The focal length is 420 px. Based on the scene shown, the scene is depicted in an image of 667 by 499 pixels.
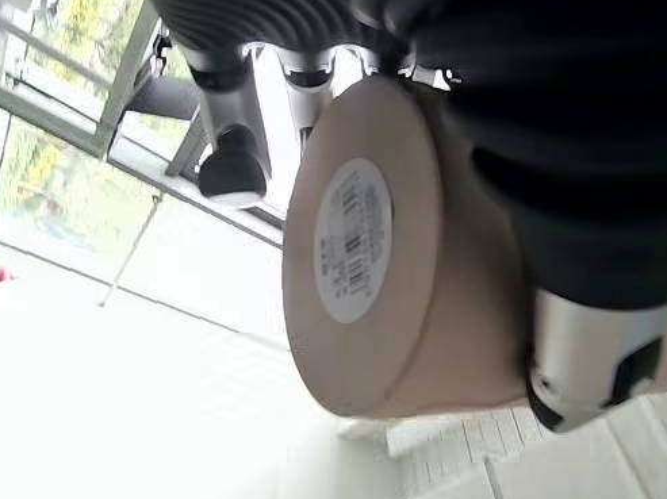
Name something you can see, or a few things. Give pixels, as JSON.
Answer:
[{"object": "white label", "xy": [353, 240]}]

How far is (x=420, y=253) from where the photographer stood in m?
0.080

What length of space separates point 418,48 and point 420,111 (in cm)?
2.1

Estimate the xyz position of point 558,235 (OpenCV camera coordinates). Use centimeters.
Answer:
(3.3, -0.2, 5.8)

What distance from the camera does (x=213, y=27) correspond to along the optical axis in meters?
0.095

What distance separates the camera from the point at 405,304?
0.083 meters

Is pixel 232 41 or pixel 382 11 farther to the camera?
pixel 232 41

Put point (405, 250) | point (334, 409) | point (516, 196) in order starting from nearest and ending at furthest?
point (516, 196)
point (405, 250)
point (334, 409)

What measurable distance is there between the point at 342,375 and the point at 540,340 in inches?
1.86

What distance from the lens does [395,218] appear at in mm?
88

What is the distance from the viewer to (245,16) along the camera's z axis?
0.291ft

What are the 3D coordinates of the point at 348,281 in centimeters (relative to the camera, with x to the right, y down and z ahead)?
(0.4, 0.8, 10.4)

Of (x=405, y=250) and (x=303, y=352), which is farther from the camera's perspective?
(x=303, y=352)

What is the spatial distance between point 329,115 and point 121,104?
5.448ft

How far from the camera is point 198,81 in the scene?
0.128 metres

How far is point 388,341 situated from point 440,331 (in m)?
0.012

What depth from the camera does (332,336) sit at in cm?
10.9

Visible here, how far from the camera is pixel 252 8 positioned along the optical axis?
8.5 cm
